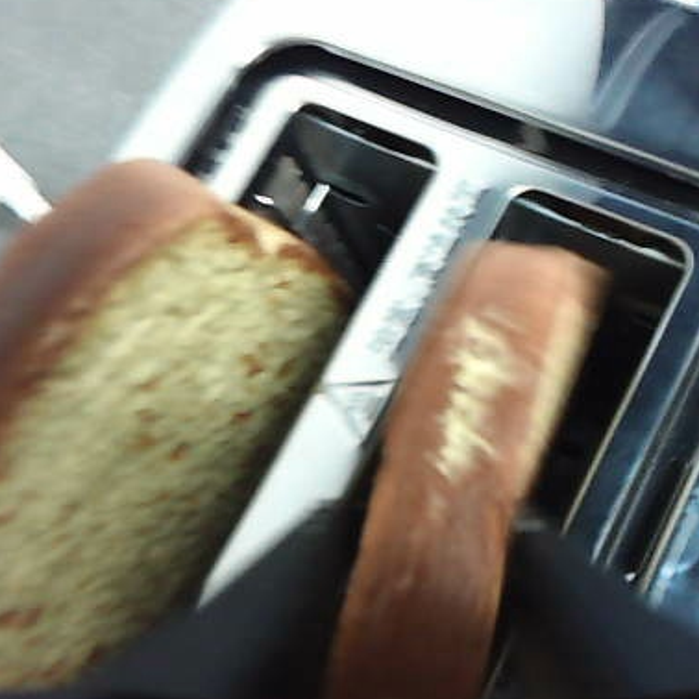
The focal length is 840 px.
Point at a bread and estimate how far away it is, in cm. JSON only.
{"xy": [487, 383], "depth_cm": 11.3}
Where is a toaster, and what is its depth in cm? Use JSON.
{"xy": [416, 89], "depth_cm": 18.8}
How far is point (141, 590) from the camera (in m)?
0.165
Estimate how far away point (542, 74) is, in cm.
18.1
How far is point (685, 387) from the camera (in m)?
0.151
